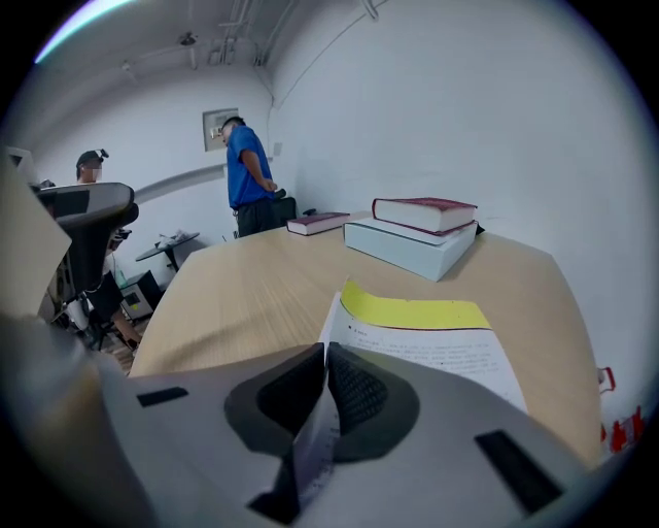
Determine whether pixel <283, 245> is located at a distance greater than 300 millimeters from the camera.
A: No B: Yes
B
From this vantage point, how far off is pixel <449, 209>?
A: 229 millimeters B: 130 millimeters
A
Which of pixel <281, 312> or pixel <328, 174> is the shorter distance from the camera?
A: pixel <281, 312> B: pixel <328, 174>
A
I want the depth gap: how far behind pixel <403, 329> is pixel <224, 147>?
A: 3757 millimeters B: 1255 millimeters C: 6502 millimeters D: 2171 millimeters
B
